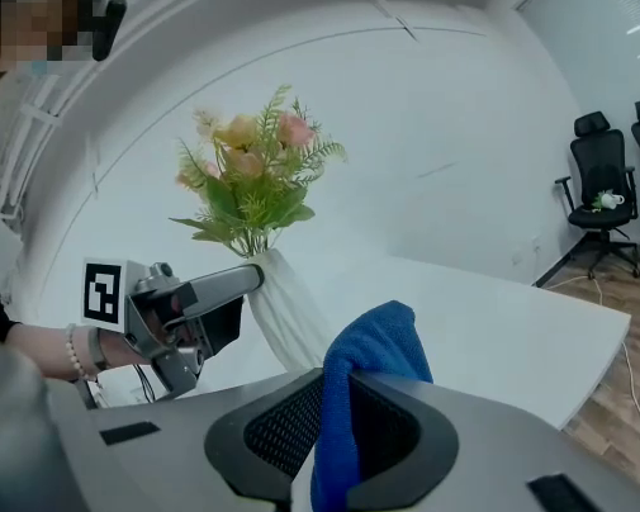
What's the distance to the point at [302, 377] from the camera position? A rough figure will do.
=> about 3 inches
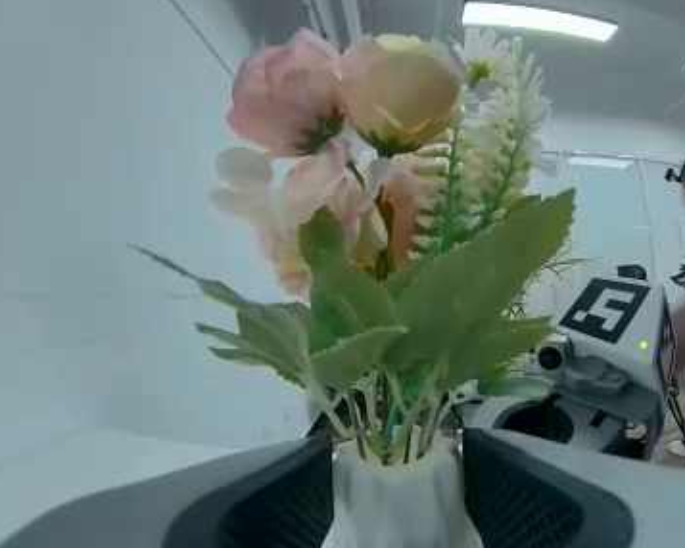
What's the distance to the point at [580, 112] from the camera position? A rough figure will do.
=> about 90 inches
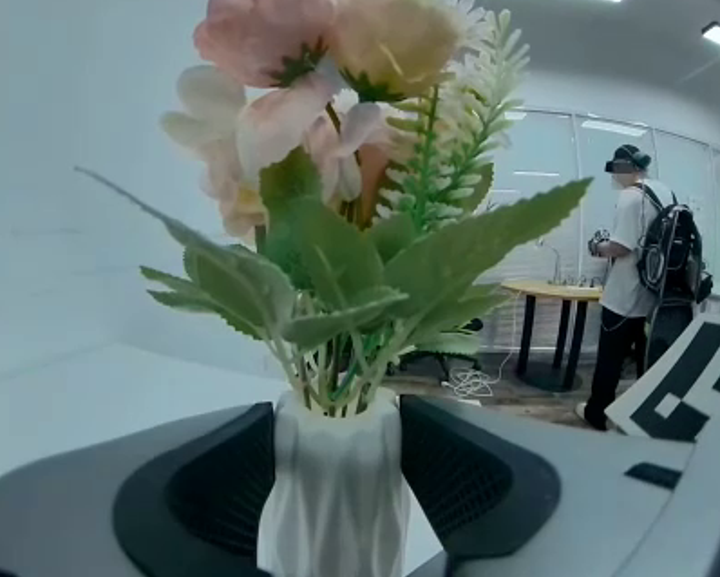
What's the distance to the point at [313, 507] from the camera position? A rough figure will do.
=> about 3 inches
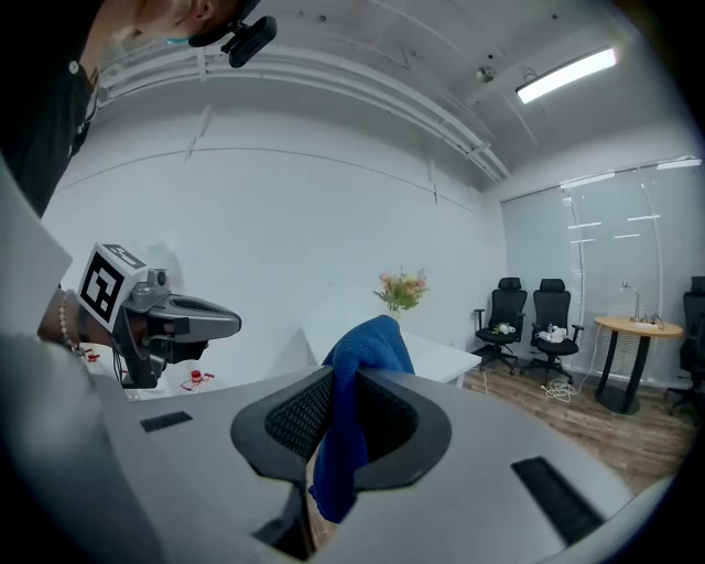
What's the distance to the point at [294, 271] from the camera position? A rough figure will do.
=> about 46 inches
